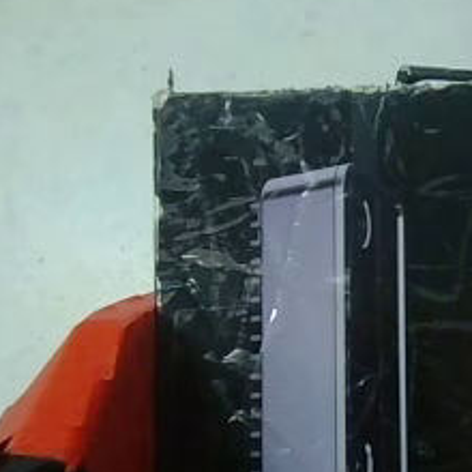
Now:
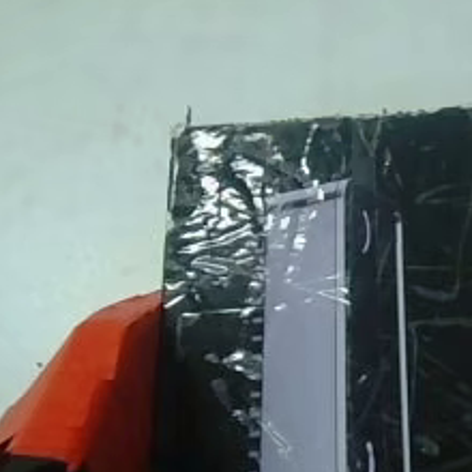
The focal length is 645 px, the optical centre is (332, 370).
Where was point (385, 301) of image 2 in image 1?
moved
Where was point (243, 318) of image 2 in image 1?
moved
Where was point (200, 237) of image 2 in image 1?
moved
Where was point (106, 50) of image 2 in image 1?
[311, 11]
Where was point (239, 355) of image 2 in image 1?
moved
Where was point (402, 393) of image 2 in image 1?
moved
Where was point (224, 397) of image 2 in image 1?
moved
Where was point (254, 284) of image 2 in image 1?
moved
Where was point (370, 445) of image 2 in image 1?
moved
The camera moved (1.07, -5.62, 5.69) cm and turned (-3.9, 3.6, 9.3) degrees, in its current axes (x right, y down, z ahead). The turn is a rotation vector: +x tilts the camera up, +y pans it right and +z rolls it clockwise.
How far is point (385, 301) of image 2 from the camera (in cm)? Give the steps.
Match in image 1: it moved, so can't triangulate
Depth ≈ 10.1 cm
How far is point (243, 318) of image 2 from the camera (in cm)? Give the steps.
Match in image 1: it moved, so can't triangulate
Depth ≈ 10.3 cm
